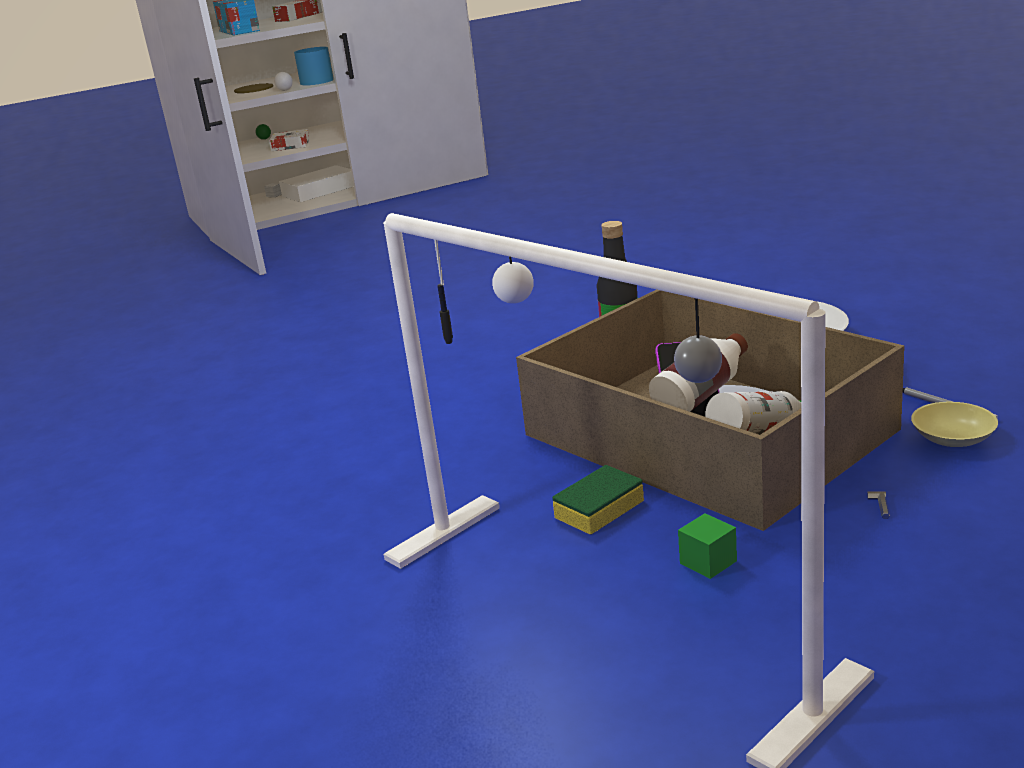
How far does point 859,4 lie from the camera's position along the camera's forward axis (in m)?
4.777

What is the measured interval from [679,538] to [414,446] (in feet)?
1.559

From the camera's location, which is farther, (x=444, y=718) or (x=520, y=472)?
(x=520, y=472)

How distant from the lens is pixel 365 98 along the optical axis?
2.647 m

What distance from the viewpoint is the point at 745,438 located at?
1235 millimetres

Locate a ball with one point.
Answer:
[513,282]

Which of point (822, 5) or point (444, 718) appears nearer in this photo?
point (444, 718)

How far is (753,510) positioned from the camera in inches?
49.91

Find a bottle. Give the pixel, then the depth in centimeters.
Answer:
(752, 409), 132.2 centimeters

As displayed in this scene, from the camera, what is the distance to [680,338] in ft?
5.474

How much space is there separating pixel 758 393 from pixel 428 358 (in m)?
0.649

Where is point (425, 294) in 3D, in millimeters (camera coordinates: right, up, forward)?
(-165, 171, 2111)

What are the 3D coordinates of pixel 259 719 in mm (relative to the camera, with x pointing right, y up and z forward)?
(-246, -327, 1077)

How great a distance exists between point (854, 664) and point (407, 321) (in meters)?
0.575

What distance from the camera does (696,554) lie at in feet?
3.941

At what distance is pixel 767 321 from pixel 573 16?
4333 millimetres

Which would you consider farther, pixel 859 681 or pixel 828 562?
pixel 828 562

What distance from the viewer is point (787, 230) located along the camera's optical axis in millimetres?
2206

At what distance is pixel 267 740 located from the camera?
3.443 feet
